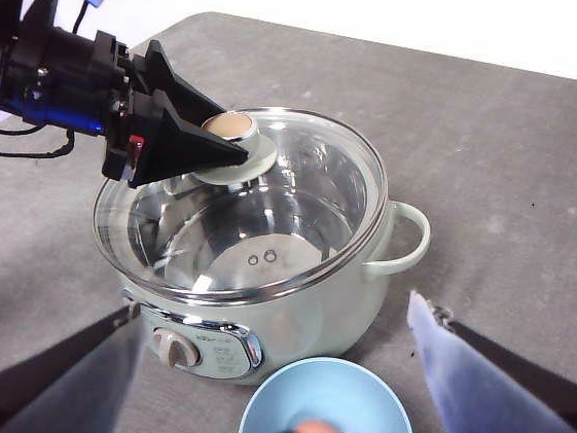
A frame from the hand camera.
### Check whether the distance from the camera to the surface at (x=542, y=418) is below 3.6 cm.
No.

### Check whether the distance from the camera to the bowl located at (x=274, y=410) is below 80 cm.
Yes.

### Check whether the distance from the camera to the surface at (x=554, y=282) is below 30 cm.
No.

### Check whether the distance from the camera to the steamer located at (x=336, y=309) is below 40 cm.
Yes.

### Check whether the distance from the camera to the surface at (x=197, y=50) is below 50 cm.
No.

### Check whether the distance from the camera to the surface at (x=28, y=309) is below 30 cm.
No.

